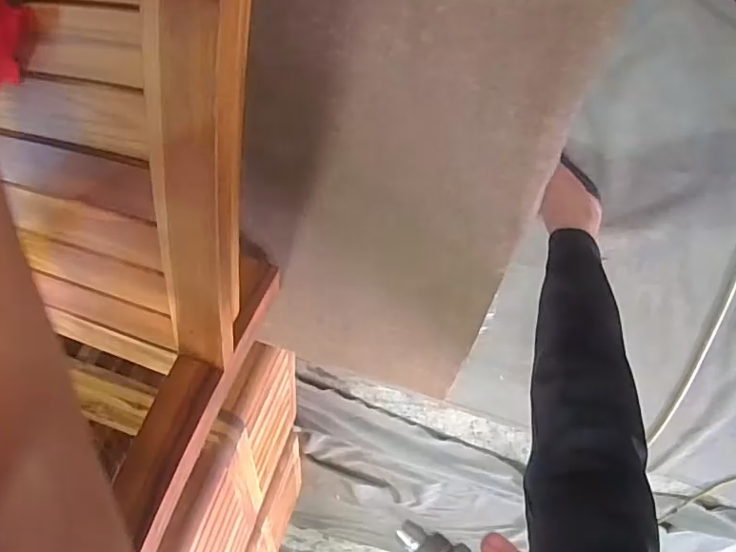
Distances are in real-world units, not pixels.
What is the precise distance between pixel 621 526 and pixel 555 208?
41.0 cm

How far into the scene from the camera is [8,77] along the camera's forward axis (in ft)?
0.97

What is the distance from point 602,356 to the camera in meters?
0.59

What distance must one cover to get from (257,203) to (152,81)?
26.3 cm

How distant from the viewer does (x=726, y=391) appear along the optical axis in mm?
966

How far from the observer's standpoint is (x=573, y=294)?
2.098 ft

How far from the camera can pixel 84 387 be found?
1.01 metres

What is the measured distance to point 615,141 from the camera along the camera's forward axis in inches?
28.09

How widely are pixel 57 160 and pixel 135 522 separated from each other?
0.26 metres

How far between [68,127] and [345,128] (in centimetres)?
20.2

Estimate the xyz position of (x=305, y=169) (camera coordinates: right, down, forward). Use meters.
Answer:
(-0.052, -0.090, 0.485)

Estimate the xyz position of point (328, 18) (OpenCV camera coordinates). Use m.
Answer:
(-0.028, -0.178, 0.373)

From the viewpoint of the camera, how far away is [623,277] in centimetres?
89.3

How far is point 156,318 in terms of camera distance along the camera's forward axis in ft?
1.48

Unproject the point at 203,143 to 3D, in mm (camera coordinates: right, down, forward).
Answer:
(-88, -74, 305)

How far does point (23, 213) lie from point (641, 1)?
0.65 metres

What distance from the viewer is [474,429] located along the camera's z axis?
132.4cm

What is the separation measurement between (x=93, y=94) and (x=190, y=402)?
0.26m
